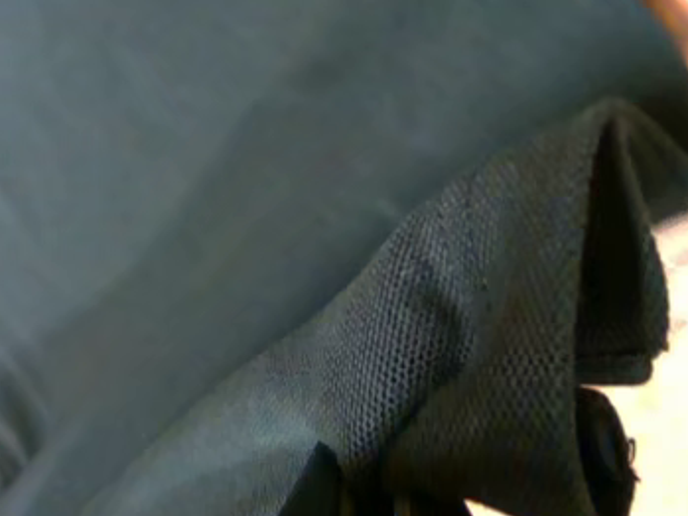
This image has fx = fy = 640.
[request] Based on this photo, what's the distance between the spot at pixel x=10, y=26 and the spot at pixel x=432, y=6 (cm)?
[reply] About 14.5cm, straight-line.
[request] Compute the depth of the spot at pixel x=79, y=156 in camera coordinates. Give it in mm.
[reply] I'd estimate 222mm.
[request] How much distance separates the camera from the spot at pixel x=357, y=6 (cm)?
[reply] 13.4cm.
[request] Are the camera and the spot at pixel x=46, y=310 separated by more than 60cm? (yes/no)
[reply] No
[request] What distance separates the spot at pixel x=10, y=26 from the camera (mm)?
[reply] I'd estimate 201mm.
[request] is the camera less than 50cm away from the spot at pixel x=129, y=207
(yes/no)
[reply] Yes
